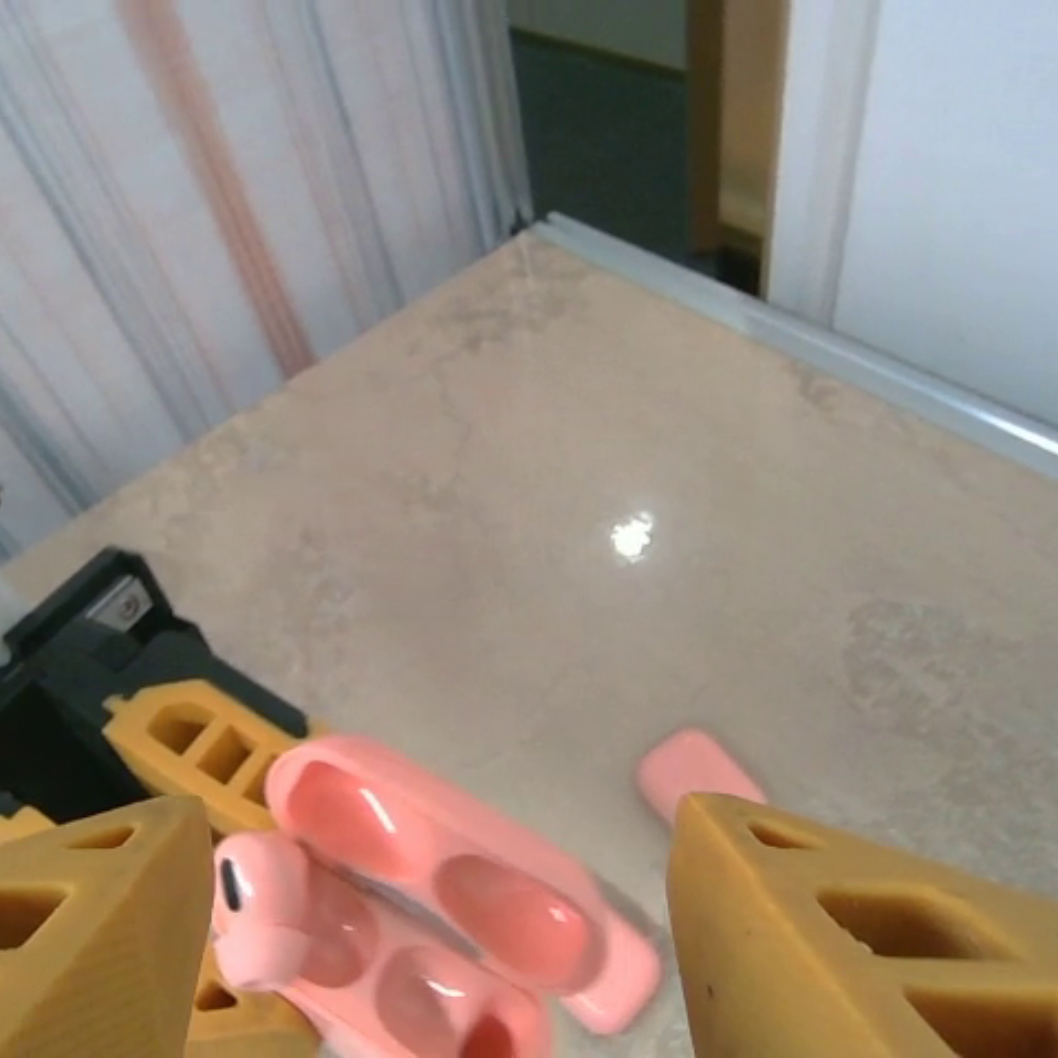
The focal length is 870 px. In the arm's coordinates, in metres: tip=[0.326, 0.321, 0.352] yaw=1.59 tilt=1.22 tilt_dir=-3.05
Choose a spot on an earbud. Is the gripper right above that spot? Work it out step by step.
Earbud: at (261, 869)
Going straight down, the gripper lands at: (513, 986)
Gap right in the image ≈ -0.035 m
Gap up in the image ≈ 0.013 m
Image right, in the arm's axes = (cos(yaw), sin(yaw)) = (cos(1.59), sin(1.59)) = (-0.019, 1.000)
Image up, in the arm's axes = (-sin(yaw), cos(yaw)) = (-1.000, -0.019)
Move = gap right · image right + gap up · image up = -0.035 · (-0.019, 1.000) + 0.013 · (-1.000, -0.019) = (-0.012, -0.035) m
Target = tip + move = (0.326, 0.321) + (-0.012, -0.035) = (0.314, 0.286) m
Distance to move = √((-0.012)² + (-0.035)²) = 0.037 m
Lined up (within 0.02 m)? 0.037 ≥ 0.02, so no
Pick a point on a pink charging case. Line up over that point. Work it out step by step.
Pink charging case: at (360, 805)
Going straight down, the gripper lands at: (513, 986)
Gap right in the image ≈ -0.022 m
Gap up in the image ≈ 0.024 m
Image right, in the arm's axes = (cos(yaw), sin(yaw)) = (cos(1.59), sin(1.59)) = (-0.019, 1.000)
Image up, in the arm's axes = (-sin(yaw), cos(yaw)) = (-1.000, -0.019)
Move = gap right · image right + gap up · image up = -0.022 · (-0.019, 1.000) + 0.024 · (-1.000, -0.019) = (-0.024, -0.022) m
Target = tip + move = (0.326, 0.321) + (-0.024, -0.022) = (0.302, 0.299) m
Distance to move = √((-0.024)² + (-0.022)²) = 0.033 m
Lined up to begin with (within 0.02 m)? 0.033 ≥ 0.02, so no
